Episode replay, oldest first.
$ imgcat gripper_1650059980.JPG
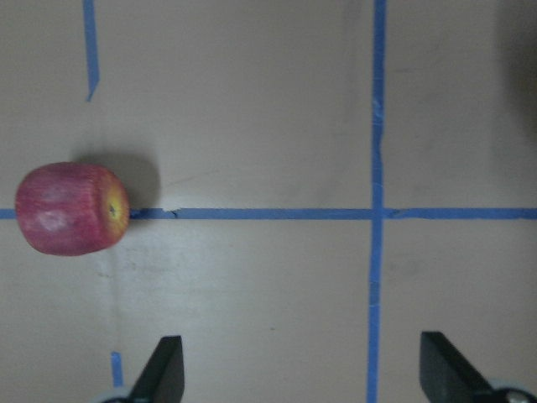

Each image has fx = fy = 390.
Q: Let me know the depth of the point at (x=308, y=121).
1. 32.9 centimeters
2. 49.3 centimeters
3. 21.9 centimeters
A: 1.
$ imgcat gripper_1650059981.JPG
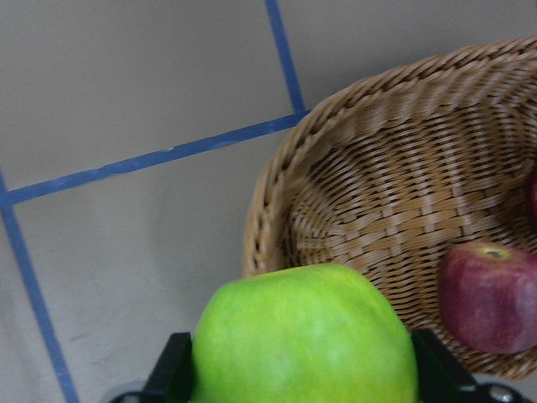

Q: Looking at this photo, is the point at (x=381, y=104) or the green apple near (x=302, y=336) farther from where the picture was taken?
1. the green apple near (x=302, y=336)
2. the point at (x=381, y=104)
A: 2.
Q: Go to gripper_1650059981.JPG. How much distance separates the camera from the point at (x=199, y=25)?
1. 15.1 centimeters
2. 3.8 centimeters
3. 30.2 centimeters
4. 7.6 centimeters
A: 3.
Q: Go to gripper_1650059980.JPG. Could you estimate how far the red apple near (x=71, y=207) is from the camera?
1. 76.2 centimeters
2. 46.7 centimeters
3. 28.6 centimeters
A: 3.
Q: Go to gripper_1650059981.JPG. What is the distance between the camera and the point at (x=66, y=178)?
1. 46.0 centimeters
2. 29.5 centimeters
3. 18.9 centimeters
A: 2.
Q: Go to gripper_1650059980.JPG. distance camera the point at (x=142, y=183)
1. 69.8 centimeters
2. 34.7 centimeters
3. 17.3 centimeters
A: 2.
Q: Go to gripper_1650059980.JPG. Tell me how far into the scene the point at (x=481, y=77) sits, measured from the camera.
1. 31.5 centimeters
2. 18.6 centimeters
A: 1.
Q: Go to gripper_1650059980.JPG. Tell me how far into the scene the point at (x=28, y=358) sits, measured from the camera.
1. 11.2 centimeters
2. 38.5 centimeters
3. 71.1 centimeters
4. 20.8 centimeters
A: 2.
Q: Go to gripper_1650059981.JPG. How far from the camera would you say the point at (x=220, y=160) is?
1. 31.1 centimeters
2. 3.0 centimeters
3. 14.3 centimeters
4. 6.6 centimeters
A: 1.
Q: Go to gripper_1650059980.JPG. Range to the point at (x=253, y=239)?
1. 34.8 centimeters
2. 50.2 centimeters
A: 1.
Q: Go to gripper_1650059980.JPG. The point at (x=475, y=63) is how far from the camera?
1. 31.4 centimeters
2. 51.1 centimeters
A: 1.
